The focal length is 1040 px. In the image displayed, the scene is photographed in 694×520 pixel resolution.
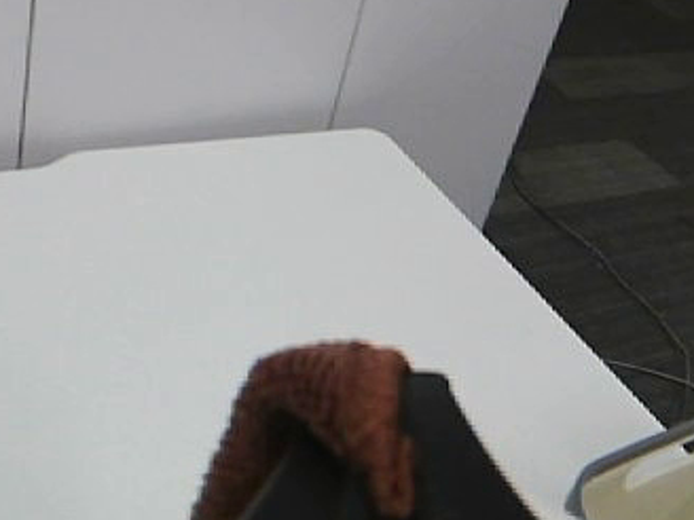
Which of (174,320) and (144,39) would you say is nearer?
(174,320)

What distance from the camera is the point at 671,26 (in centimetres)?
385.1

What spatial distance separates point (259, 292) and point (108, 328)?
0.504 ft

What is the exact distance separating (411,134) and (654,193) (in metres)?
1.513

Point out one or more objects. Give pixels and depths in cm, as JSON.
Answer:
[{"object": "towel", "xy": [322, 400], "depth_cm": 10.5}]

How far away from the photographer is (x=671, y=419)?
205.9cm

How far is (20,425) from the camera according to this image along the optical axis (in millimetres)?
828

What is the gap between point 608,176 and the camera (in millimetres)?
2801

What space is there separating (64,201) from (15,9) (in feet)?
0.645

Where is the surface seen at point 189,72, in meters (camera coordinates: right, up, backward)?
(-0.179, 0.213, -1.180)

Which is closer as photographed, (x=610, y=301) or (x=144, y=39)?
(x=144, y=39)

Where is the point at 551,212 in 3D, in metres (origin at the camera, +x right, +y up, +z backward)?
(0.509, 0.118, -2.584)

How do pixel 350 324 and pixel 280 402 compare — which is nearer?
pixel 280 402

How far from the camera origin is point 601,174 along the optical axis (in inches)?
110.40

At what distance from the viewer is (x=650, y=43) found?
3.665 meters

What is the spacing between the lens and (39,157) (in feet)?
3.756

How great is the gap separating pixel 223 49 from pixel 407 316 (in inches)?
15.23

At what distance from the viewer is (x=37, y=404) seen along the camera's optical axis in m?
0.849
